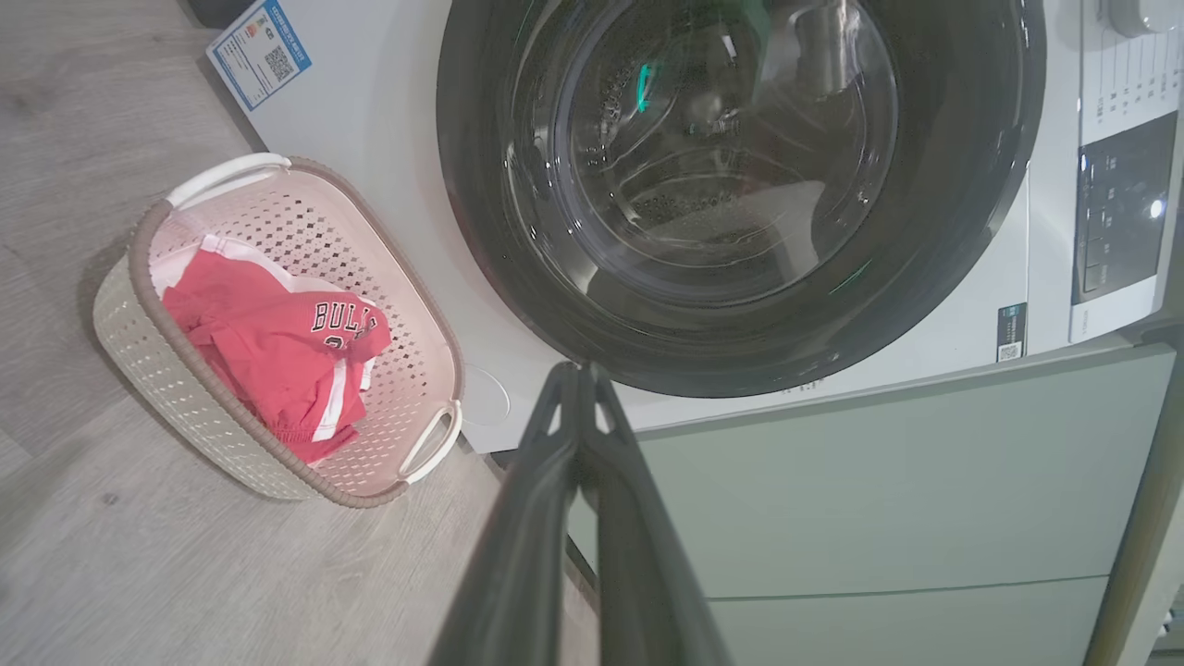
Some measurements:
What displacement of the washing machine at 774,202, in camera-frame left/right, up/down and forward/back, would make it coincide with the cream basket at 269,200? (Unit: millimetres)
left 488 millimeters / up 3 millimeters / back 4 millimeters

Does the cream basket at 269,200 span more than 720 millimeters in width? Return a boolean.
false

